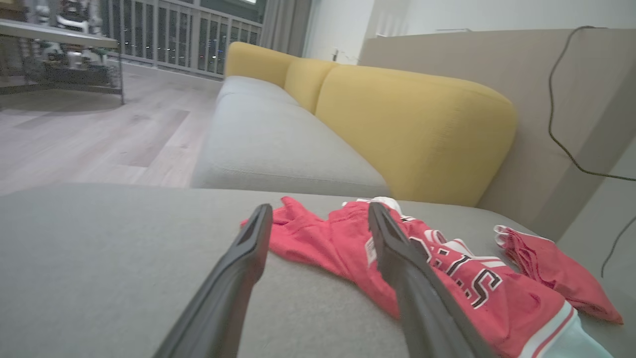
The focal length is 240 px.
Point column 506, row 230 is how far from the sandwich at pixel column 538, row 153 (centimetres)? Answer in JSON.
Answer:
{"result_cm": null}
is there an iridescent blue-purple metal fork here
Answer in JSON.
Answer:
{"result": false}
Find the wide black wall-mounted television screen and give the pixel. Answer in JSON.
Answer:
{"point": null}
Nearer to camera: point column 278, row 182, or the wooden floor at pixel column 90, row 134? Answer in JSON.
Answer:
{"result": "point column 278, row 182"}
